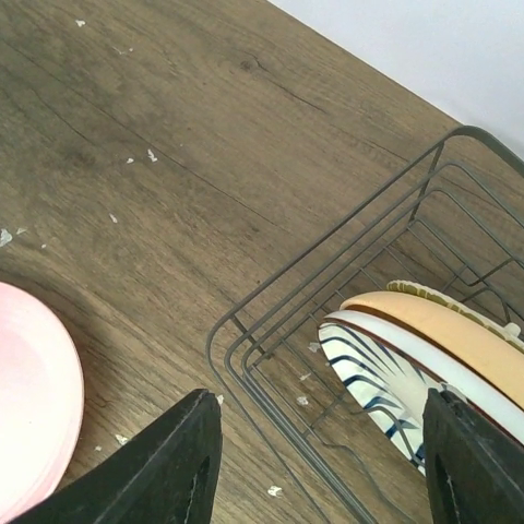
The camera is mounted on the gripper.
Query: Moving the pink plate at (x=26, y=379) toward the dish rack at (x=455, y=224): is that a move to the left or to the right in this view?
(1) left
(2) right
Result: (2)
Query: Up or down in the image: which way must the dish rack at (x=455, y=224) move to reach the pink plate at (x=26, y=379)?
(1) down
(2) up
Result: (1)
